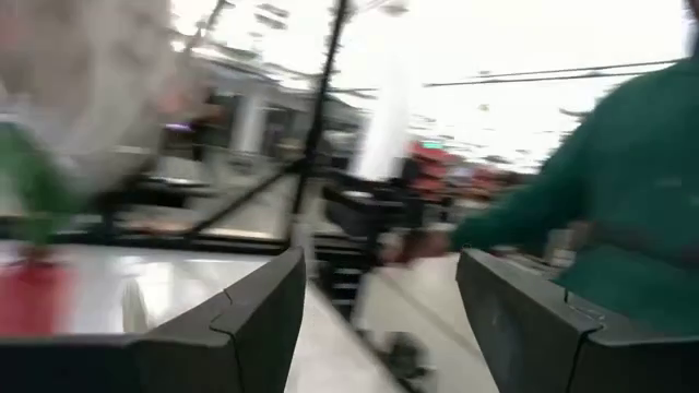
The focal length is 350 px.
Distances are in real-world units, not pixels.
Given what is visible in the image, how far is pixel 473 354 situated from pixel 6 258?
8.782 feet

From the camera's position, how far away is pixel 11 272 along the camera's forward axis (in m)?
0.288

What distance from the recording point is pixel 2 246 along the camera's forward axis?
0.557 m

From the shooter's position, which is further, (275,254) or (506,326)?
(275,254)

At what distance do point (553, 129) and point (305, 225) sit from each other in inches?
165.49

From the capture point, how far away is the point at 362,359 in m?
0.500

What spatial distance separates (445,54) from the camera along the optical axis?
426.9 cm

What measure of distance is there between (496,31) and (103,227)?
13.918ft

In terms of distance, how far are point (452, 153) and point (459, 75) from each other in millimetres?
944

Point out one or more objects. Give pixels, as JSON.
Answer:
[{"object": "green sleeve", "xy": [612, 187]}]

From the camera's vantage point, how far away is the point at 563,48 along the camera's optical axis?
3675 mm

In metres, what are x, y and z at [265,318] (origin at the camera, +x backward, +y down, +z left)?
(-0.071, 0.024, 0.017)

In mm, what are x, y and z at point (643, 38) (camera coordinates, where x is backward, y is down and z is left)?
(-3247, -1495, -2702)

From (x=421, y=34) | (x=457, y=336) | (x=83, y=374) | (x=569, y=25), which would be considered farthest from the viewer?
(x=421, y=34)

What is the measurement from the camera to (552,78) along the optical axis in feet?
13.172

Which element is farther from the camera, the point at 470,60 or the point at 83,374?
the point at 470,60

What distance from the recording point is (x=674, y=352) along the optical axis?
43 millimetres

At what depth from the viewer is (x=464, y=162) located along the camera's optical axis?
4.469m
